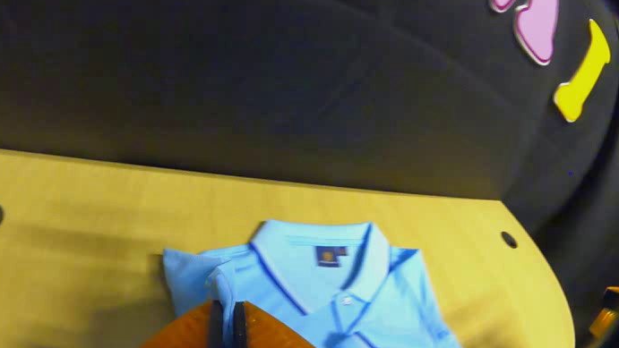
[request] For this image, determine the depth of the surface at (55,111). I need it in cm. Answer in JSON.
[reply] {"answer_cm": 18.3}
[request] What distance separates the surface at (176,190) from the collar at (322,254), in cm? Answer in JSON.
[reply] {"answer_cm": 17.3}
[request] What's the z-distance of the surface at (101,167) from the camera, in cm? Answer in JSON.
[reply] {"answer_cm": 25.9}
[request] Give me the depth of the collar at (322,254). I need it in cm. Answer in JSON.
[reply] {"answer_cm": 29.5}
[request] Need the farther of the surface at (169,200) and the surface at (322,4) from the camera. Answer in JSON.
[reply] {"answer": "surface at (169,200)"}
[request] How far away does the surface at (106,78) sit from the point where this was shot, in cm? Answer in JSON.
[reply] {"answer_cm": 17.5}
